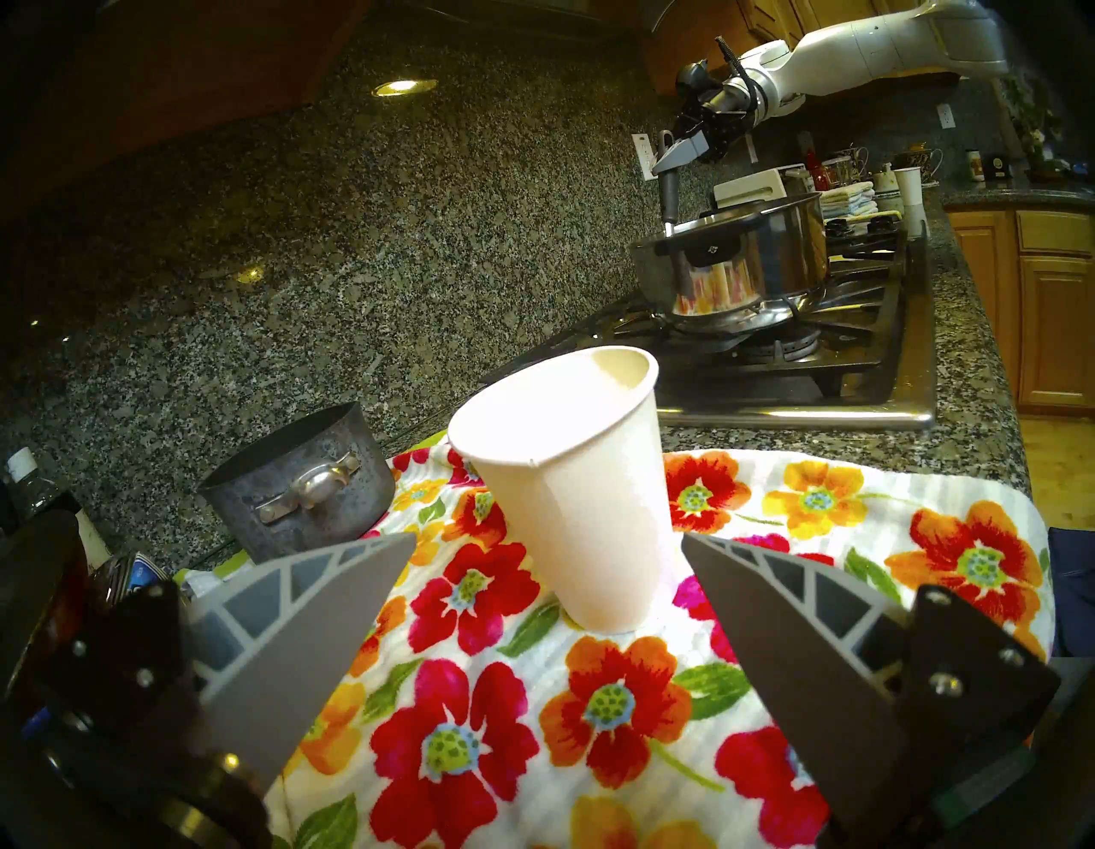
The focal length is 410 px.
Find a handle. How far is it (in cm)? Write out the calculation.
Position in the image: (328, 479)
Endpoints: (260, 521), (358, 457)
Size in the image = sqrt((358 - 260)**2 + (521 - 457)**2) = 117 px
Real size ~ 8.8 cm
Distance = focal length * real size / size in the image = 410 * 8.8 / 117 = 30.8 cm
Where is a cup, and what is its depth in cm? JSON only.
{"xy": [595, 526], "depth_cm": 14.4}
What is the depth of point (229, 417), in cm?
43.7
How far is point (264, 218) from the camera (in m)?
0.444
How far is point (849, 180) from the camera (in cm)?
127.2
